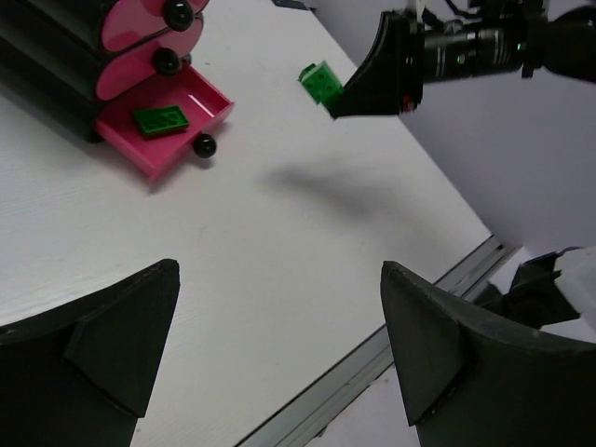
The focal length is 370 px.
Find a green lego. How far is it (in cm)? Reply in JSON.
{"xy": [319, 82], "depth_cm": 41.3}
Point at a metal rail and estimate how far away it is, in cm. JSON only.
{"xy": [367, 358], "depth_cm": 44.4}
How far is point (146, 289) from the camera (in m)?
0.118
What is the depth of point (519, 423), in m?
0.062
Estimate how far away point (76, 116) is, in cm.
37.4
